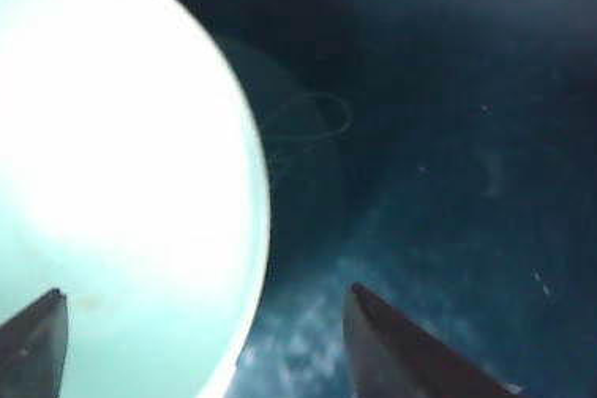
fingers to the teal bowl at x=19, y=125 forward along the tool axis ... 93 mm
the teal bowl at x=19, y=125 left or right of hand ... Left
